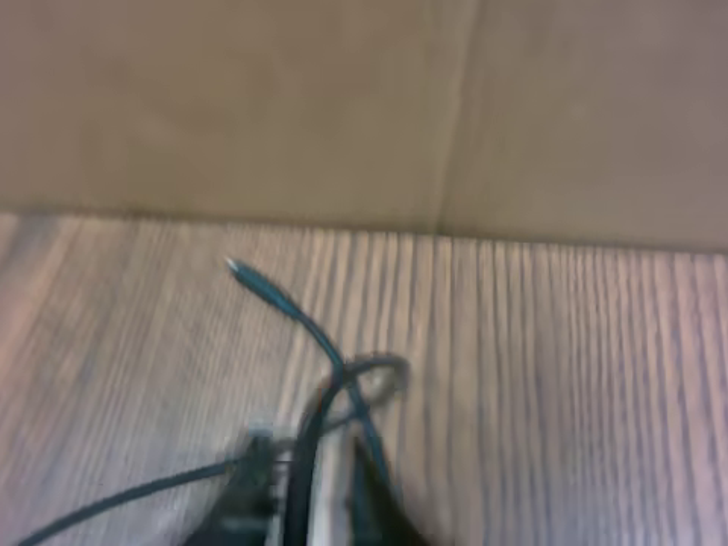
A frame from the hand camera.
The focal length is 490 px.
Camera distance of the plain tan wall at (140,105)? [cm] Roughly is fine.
Approximately 17 centimeters.
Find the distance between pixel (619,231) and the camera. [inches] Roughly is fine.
Approximately 9 inches.
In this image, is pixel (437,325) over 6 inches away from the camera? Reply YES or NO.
YES.
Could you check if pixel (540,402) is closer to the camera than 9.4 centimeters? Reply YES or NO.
NO.
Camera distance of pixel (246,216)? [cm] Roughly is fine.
Approximately 23 centimeters.
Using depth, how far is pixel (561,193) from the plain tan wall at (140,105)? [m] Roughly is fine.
Approximately 0.16 meters.
